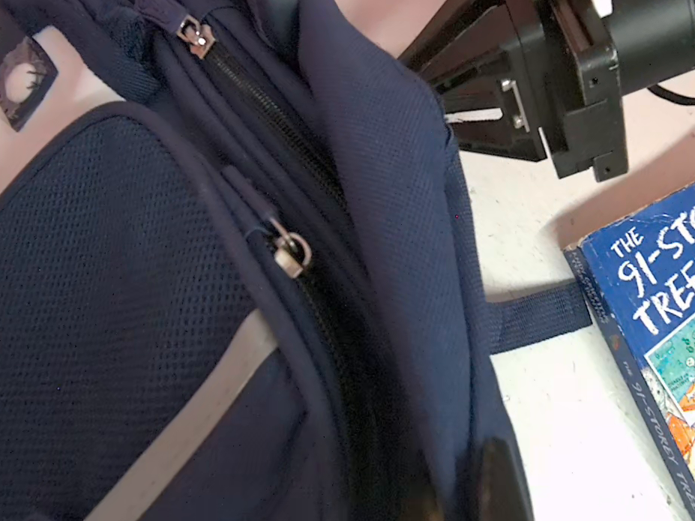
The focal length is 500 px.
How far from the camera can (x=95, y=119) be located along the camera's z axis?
172 mm

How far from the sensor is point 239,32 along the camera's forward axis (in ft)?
0.541

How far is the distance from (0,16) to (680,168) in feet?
1.156

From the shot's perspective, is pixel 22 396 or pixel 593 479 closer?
pixel 22 396

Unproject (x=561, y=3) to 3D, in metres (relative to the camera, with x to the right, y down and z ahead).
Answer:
(0.075, -0.084, 0.158)

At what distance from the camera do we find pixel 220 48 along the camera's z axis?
166mm

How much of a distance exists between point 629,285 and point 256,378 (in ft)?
0.676

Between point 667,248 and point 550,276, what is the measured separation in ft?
0.211

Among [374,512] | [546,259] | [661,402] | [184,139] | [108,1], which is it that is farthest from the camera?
[546,259]

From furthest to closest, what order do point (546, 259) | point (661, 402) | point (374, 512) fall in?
point (546, 259) → point (661, 402) → point (374, 512)

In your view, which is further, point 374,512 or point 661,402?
point 661,402

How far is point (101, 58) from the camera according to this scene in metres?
0.185

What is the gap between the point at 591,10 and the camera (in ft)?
0.495

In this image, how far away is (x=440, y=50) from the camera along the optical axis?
0.199m

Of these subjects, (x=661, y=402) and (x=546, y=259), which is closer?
(x=661, y=402)

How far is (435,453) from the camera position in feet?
0.275

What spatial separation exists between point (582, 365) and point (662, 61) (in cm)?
16.1

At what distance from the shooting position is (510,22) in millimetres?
166

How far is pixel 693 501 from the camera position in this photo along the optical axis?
0.240 m

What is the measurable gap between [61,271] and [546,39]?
16.8 cm

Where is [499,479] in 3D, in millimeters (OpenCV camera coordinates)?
(25, 32, 81)

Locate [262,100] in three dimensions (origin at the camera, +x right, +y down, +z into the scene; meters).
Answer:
(-0.024, -0.045, 0.153)

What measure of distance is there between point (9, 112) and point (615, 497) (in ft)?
1.022
